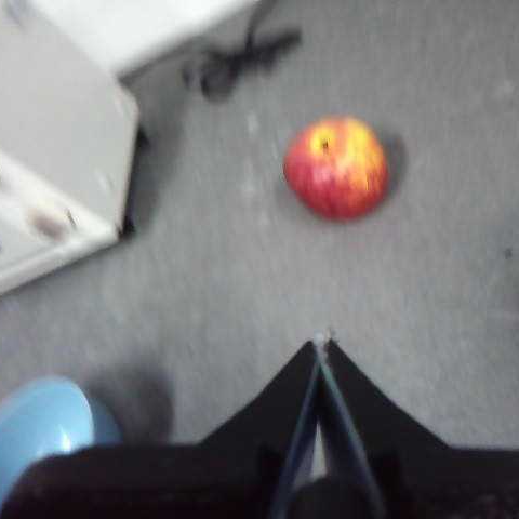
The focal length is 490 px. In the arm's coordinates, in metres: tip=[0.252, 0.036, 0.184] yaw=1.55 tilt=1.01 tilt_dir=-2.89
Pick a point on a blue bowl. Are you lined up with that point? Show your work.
Blue bowl: at (50, 418)
Where the gripper would land if lowered vertically: (442, 470)
Error right in the image ~ -0.290 m
Error up in the image ~ 0.051 m
Image right, in the arm's axes = (cos(yaw), sin(yaw)) = (cos(1.55), sin(1.55)) = (0.021, 1.000)
Image up, in the arm's axes = (-sin(yaw), cos(yaw)) = (-1.000, 0.021)
Move = error right * image right + error up * image up = -0.290 * (0.021, 1.000) + 0.051 * (-1.000, 0.021) = (-0.057, -0.289) m
Target = tip + move = (0.252, 0.036) + (-0.057, -0.289) = (0.195, -0.253) m
Distance to move = sqrt((-0.057)**2 + (-0.289)**2) = 0.295 m
Lined up (within 0.02 m)? 0.295 >= 0.02, so no
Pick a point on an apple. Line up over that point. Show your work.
Apple: at (336, 168)
Where the gripper would land if lowered vertically: (442, 470)
Error right in the image ~ -0.041 m
Error up in the image ~ 0.196 m
Image right, in the arm's axes = (cos(yaw), sin(yaw)) = (cos(1.55), sin(1.55)) = (0.021, 1.000)
Image up, in the arm's axes = (-sin(yaw), cos(yaw)) = (-1.000, 0.021)
Move = error right * image right + error up * image up = -0.041 * (0.021, 1.000) + 0.196 * (-1.000, 0.021) = (-0.197, -0.037) m
Target = tip + move = (0.252, 0.036) + (-0.197, -0.037) = (0.055, -0.001) m
Distance to move = sqrt((-0.197)**2 + (-0.037)**2) = 0.200 m
Lined up before moving (within 0.02 m)? 0.200 >= 0.02, so no
